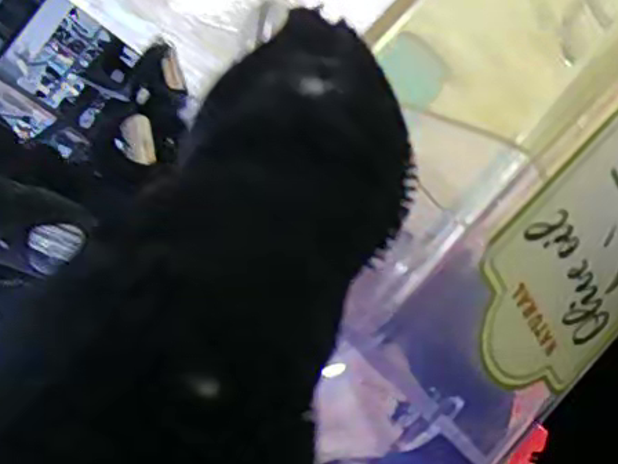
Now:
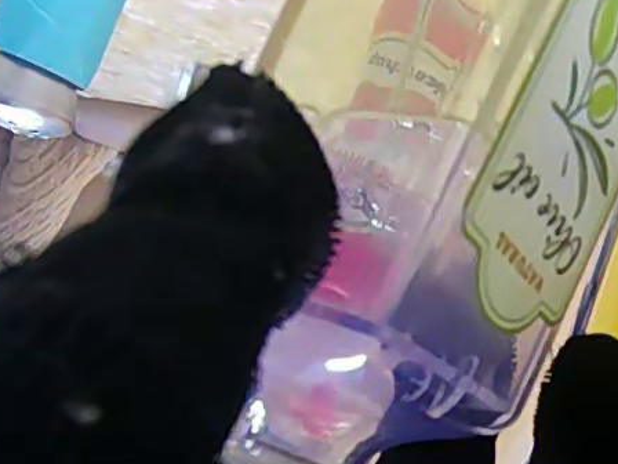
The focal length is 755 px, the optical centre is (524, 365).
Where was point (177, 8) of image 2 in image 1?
hidden
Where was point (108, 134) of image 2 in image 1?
hidden
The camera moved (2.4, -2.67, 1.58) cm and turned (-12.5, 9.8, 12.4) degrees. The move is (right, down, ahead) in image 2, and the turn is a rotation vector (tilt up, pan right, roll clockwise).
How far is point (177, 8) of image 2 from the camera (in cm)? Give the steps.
Same point in image 1: hidden, so can't triangulate
Depth ≈ 38.4 cm
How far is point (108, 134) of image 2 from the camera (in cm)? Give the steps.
Same point in image 1: hidden, so can't triangulate
Depth ≈ 70.8 cm
